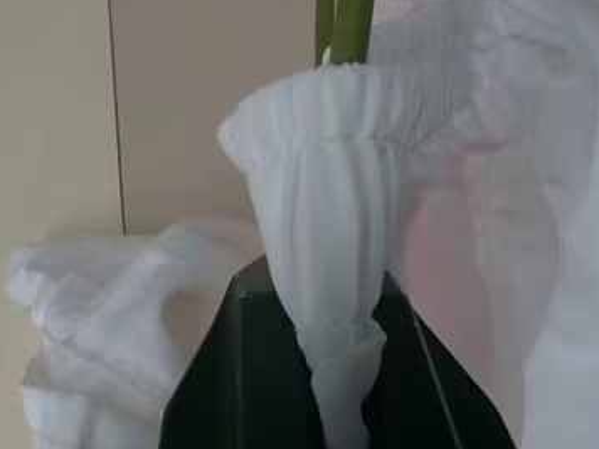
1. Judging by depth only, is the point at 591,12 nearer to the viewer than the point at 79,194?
Yes
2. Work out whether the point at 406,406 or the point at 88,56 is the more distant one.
point at 88,56
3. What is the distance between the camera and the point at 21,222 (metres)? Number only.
0.354
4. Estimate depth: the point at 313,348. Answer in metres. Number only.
0.065
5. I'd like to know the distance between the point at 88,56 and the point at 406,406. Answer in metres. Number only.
0.341
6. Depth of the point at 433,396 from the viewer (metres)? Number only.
0.064
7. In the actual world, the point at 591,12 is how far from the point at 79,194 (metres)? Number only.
0.246
